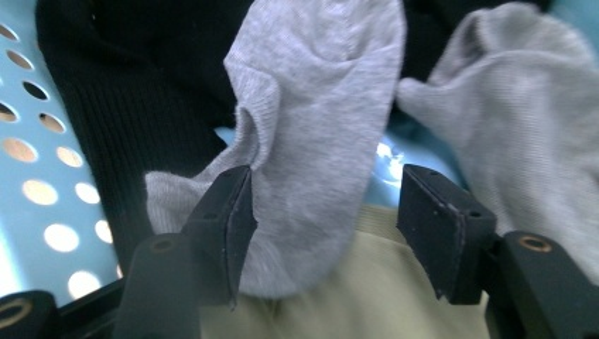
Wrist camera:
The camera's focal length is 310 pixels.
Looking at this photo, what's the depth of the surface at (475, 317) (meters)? It's about 0.109 meters away.
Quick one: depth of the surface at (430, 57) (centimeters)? 12.5 centimeters or so.
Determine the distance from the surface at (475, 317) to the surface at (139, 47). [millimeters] 183 millimeters or so.
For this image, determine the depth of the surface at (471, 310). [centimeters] The depth is 10.9 centimeters.
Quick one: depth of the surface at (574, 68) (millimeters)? That's 100 millimeters.
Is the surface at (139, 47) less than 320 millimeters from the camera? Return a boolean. true
